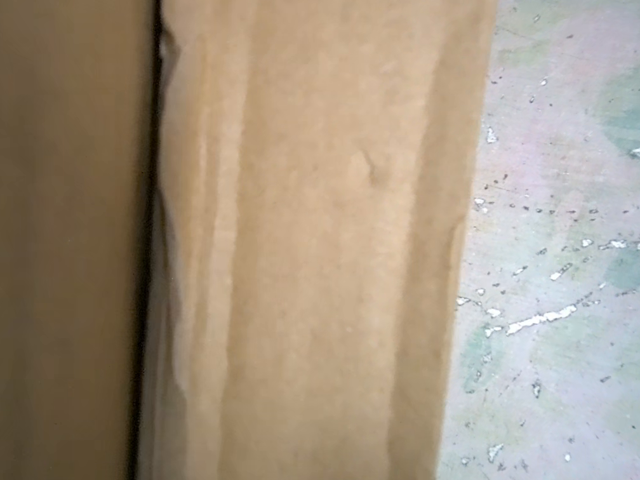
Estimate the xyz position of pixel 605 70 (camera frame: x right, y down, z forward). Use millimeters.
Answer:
(129, -74, 216)

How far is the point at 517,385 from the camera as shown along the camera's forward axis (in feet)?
0.769

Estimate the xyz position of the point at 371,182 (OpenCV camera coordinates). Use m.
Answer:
(0.007, -0.007, 0.061)

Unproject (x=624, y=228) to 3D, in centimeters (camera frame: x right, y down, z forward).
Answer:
(14.0, -0.6, 22.3)

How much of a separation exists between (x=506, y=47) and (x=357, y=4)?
0.187 metres

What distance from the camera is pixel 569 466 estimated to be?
237 millimetres

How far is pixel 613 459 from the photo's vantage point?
0.236 m

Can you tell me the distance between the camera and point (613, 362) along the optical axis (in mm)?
231

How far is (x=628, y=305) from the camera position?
0.227 meters

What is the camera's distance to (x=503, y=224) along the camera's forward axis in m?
0.226

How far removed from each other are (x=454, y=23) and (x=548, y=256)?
0.191 metres

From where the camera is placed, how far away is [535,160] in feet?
0.728

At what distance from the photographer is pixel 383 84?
6.0cm

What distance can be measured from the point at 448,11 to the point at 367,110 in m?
0.017

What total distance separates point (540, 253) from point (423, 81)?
19.0 centimetres

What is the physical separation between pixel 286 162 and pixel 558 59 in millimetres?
207

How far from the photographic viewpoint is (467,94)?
0.064 metres
